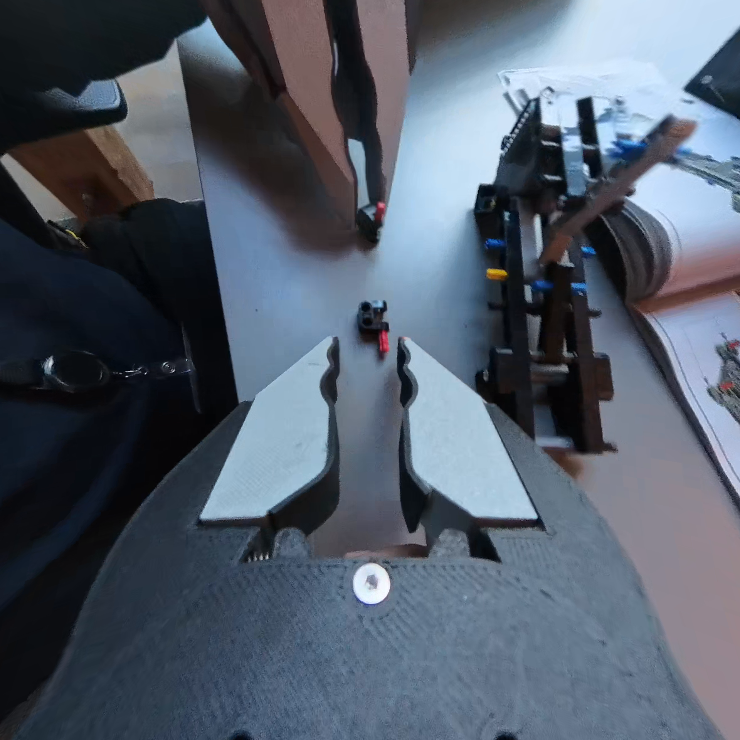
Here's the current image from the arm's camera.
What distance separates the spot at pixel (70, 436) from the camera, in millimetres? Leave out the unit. 187
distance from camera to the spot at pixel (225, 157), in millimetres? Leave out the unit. 186
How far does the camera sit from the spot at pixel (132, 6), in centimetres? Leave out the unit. 19.3
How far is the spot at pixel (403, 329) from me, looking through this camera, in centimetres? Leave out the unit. 16.7
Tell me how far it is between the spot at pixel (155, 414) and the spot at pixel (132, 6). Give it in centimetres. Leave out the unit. 26.3
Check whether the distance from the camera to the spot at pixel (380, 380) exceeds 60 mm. yes
